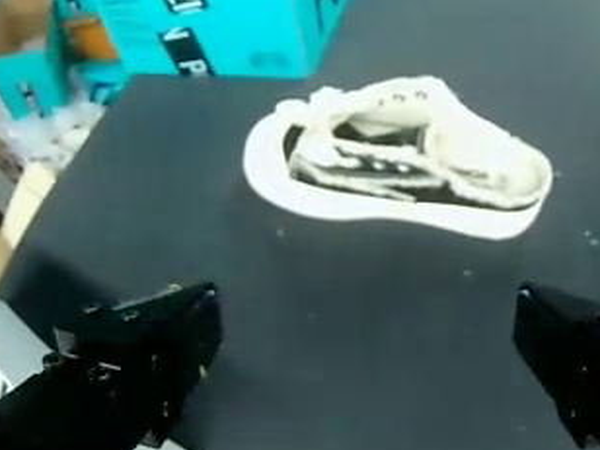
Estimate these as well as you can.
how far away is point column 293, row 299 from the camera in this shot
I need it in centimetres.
About 33.0 centimetres.
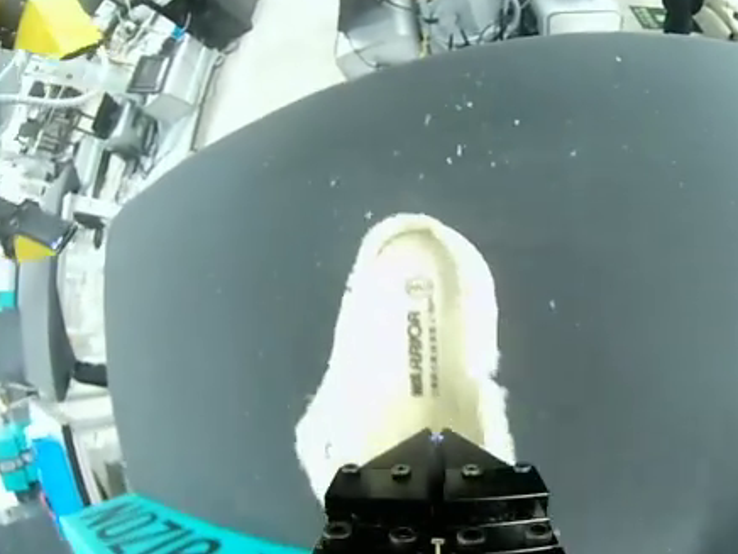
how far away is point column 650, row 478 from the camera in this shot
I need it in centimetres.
About 14.6 centimetres.
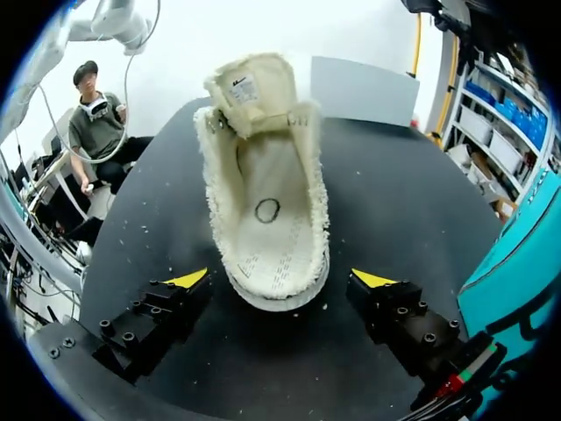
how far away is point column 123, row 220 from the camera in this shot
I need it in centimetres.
About 17.5 centimetres.
